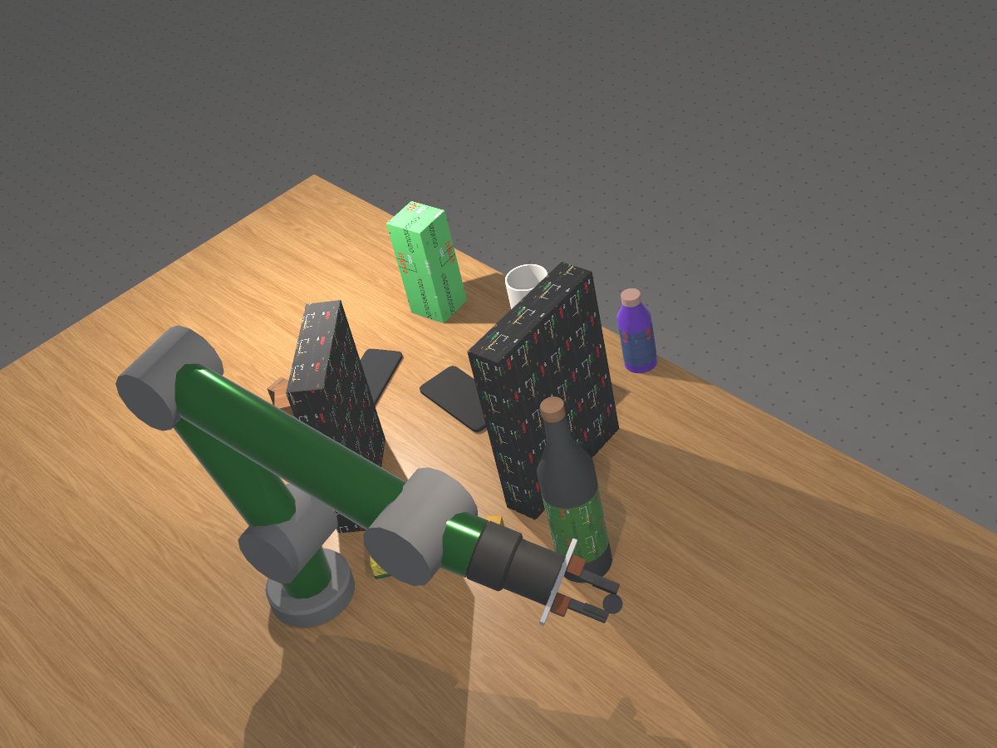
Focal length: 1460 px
In terms of distance to the camera, between the bottle at (572, 494) and the spot at (45, 420) the larger belongs to the spot at (45, 420).
In terms of distance to the camera, between the spot at (513, 588) and the box at (334, 387) the larger belongs to the box at (334, 387).
In terms of distance to the camera, between the spot at (577, 106) and the spot at (329, 376) the larger belongs to the spot at (577, 106).
In terms of distance to the camera, between the spot at (92, 248) and the spot at (541, 469) the larger belongs to the spot at (92, 248).
Measured in 3D, the distance from the bottle at (572, 494) to the box at (334, 387) is 0.38 m.
